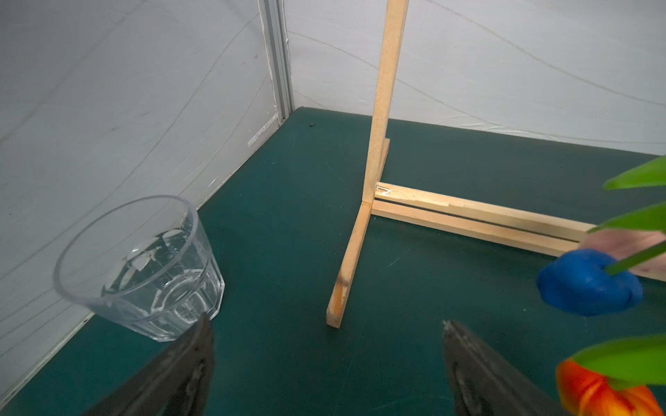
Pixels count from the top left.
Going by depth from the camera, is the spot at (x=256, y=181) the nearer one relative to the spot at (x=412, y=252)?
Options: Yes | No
No
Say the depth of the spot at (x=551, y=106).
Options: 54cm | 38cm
38cm
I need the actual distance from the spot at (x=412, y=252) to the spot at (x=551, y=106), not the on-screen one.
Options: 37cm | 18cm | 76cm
37cm
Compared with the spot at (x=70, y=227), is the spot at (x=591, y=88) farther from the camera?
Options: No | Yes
Yes
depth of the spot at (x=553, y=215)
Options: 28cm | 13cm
28cm
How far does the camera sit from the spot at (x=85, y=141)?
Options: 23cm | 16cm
23cm
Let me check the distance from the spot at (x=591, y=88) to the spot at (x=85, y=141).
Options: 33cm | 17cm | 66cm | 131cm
66cm
